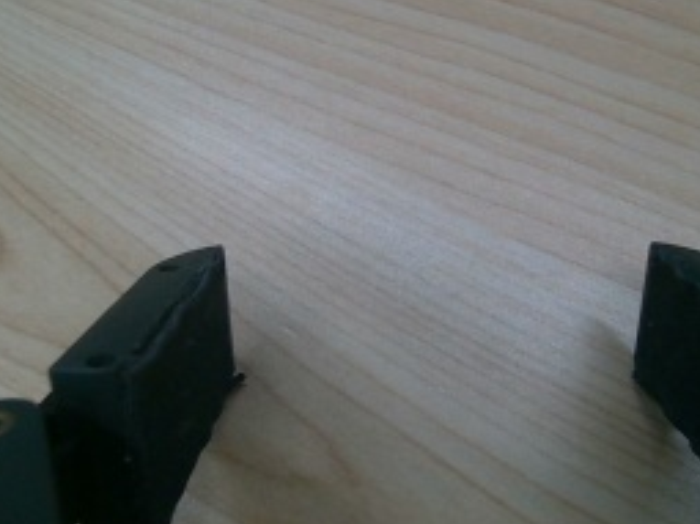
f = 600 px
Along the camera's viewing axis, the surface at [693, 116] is 0.127 metres out.
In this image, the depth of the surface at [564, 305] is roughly 0.108 metres.
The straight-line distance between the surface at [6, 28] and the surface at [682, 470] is 0.174 metres.
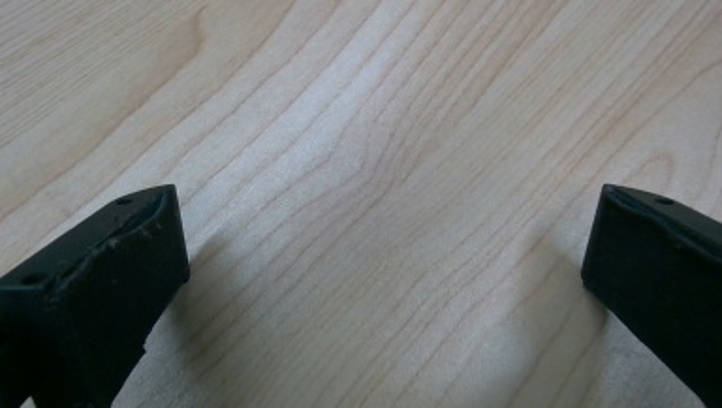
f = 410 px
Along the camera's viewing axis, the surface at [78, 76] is 0.115 metres out.
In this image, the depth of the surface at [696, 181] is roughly 0.105 metres.
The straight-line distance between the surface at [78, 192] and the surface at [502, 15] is 0.130 metres.
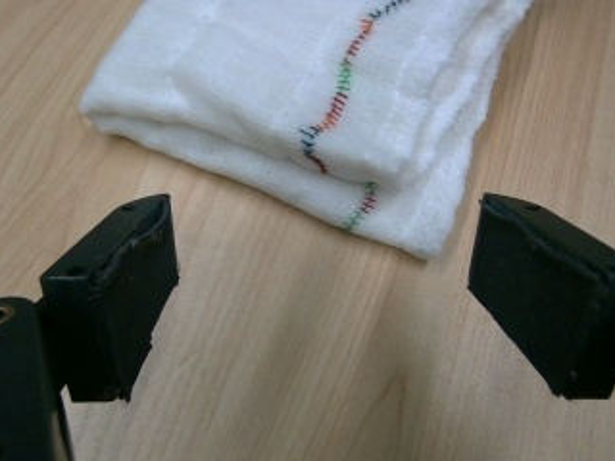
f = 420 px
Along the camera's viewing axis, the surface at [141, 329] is 0.079 metres out.
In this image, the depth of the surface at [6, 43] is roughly 0.203 metres.
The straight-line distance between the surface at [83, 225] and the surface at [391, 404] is 0.126 metres.
